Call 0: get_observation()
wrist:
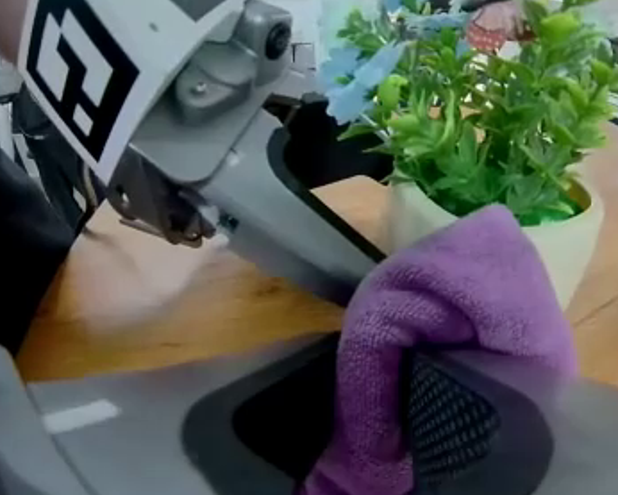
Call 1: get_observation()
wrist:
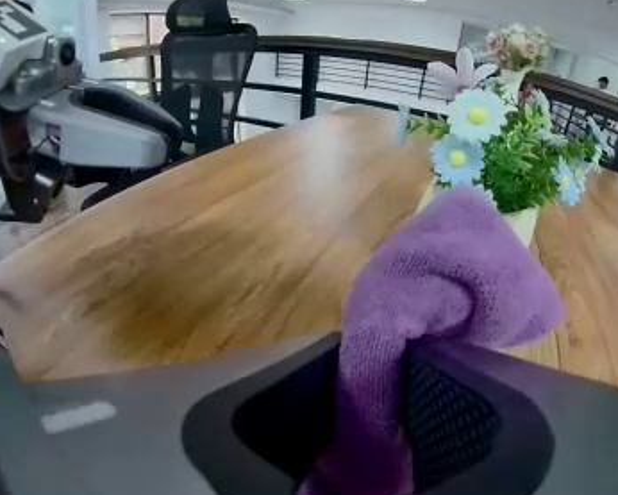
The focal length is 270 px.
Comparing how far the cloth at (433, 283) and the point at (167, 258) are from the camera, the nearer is the cloth at (433, 283).
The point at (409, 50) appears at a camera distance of 0.736 meters.
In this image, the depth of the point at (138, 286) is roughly 0.238 meters.
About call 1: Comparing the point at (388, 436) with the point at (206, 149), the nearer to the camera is the point at (388, 436).
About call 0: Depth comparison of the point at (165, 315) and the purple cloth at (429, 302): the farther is the point at (165, 315).
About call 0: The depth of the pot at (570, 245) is 0.077 meters.
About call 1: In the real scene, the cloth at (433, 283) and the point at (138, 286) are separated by 0.248 meters, point to point.
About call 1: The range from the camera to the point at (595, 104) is 0.455 meters.
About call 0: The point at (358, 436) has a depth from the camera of 0.101 meters.
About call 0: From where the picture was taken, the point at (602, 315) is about 0.111 meters away.
